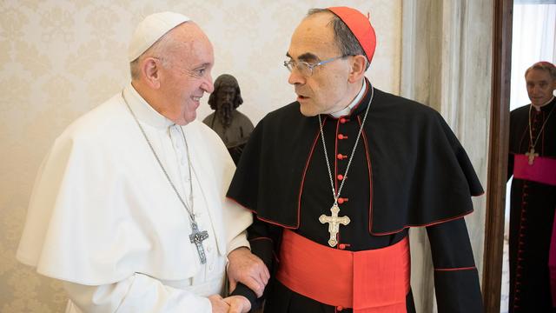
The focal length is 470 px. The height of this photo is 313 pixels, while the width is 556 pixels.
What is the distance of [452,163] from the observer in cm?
209

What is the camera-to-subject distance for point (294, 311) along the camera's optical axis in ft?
7.10

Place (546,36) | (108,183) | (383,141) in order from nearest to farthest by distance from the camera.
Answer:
(108,183) < (383,141) < (546,36)

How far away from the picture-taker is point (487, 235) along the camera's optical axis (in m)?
3.26

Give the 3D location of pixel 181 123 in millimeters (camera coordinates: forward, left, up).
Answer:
(2037, 421, 145)

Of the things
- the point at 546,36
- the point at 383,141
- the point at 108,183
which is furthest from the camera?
the point at 546,36

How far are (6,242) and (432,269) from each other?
3.09 m

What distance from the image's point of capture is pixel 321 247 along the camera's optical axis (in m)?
2.07

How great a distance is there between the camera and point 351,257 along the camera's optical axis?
6.64 feet

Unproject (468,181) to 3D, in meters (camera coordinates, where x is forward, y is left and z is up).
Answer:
(2.17, -0.88, -0.11)

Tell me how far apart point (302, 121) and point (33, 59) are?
2.04 meters

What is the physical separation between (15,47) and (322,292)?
259cm

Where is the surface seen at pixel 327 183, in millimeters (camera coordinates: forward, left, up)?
(2123, -222, -120)

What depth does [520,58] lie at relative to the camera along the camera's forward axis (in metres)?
2.98

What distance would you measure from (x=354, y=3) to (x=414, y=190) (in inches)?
71.3

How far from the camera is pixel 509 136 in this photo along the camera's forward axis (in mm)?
3152

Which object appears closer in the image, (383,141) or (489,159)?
(383,141)

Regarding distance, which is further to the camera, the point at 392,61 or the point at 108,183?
the point at 392,61

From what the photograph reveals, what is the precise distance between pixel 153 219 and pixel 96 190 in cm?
24

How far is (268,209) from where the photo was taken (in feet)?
7.31

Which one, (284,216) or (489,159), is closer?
(284,216)

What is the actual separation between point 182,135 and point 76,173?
0.55 metres

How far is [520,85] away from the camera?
10.0 ft
